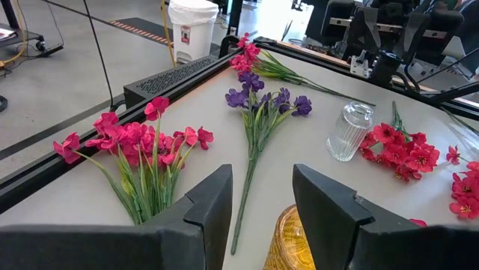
1. Q: how far are the fingertips from the purple sprig near (263, 106) (meters)? Digits only.
0.319
2. Is the pink-red sprig near (143, 146) located at the right of the gripper, in this picture?
Nope.
3. Compute the depth of the pink-red sprig near (143, 146) in camera coordinates. (Unit: meters) Digits only.
0.273
